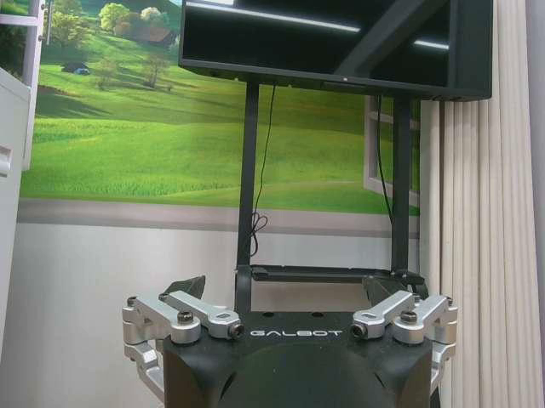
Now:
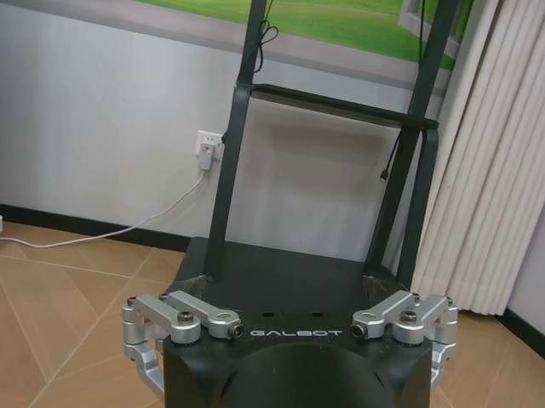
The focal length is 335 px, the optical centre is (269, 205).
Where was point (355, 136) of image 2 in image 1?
[349, 286]
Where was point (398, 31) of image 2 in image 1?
[365, 192]
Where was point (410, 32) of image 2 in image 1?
[375, 192]
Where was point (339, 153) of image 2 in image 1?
[337, 304]
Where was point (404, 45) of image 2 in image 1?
[373, 202]
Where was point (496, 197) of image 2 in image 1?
[495, 326]
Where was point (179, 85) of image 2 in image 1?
[181, 267]
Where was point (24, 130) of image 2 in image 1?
[30, 332]
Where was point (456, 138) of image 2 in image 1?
[440, 278]
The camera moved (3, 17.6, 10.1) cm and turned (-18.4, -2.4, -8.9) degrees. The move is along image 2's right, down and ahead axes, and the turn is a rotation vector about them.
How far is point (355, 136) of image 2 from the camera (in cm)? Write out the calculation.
In image 1: (349, 286)
Lens distortion: small
Without the rotation = (349, 286) rotated by (18.4, 2.4, 8.9) degrees = (356, 190)
Shift in y = 190 - 136 = 54 px
Pixels from centre = 190 - 205 = -15 px
Depth = (focal length * move down - pixels from centre * move ahead) / shift = (335 * 17.6 - (-15) * 10.1) / 54 = (5896 - (-151.5)) / 54 = 6047.5 / 54 = 112.0 cm
